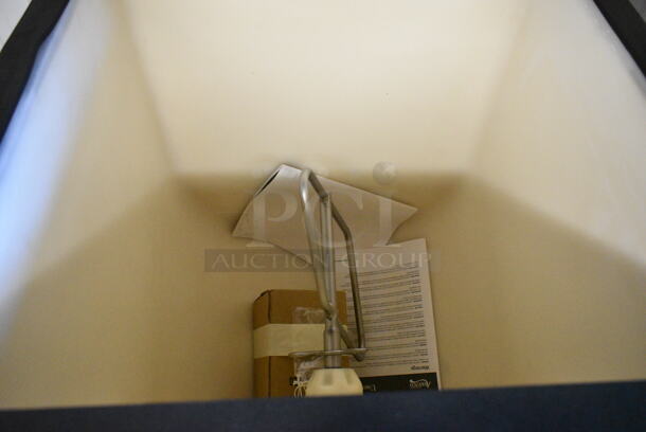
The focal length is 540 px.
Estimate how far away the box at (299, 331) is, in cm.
65.6
